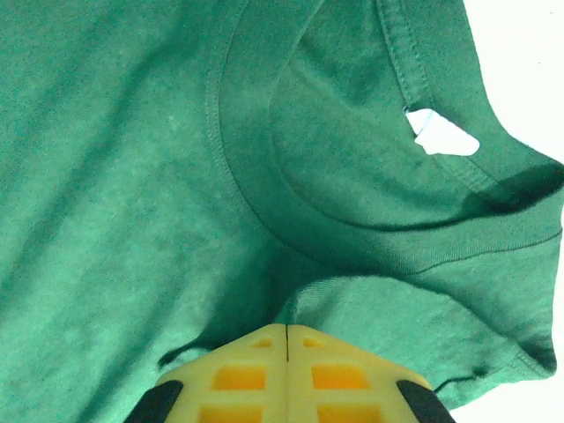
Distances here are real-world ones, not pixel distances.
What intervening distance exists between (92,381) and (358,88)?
20.8cm

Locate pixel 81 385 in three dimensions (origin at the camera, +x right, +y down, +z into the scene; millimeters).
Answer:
(-114, 96, 193)

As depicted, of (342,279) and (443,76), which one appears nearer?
(443,76)

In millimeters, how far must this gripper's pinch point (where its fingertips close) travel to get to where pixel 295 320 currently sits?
83

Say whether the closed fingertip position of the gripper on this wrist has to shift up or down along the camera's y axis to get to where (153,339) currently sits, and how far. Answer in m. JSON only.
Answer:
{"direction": "down", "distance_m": 0.033}

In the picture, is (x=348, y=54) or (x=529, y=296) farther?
(x=529, y=296)

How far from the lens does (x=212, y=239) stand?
0.171 metres

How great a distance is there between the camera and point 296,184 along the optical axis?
0.539 ft

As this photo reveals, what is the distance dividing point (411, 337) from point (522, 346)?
6.4 cm

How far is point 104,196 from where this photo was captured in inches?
6.17

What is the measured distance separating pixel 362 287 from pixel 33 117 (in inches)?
6.68

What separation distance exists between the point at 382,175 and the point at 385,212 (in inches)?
0.73

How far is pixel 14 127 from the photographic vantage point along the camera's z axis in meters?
0.146

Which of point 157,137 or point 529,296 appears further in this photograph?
point 529,296

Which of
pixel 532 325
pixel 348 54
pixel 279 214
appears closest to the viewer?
pixel 348 54

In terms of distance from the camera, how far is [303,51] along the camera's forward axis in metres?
0.143

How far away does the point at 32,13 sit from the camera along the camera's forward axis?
134 millimetres

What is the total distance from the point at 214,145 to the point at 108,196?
54 mm

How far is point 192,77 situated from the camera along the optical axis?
14.3 cm

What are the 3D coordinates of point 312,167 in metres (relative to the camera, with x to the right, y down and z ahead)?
(0.014, -0.022, 0.163)

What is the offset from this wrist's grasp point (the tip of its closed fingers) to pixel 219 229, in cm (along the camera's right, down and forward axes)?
(-3.3, -2.7, 7.7)

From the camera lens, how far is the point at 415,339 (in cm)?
19.7

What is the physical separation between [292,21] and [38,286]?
16.9cm

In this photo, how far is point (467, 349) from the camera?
0.637 ft

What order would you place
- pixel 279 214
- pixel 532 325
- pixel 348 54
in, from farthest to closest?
pixel 532 325
pixel 279 214
pixel 348 54

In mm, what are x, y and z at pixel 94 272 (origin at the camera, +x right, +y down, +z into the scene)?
(-94, 29, 171)

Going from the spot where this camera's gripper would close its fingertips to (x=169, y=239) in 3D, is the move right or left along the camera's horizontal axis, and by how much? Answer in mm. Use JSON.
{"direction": "left", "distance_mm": 57}
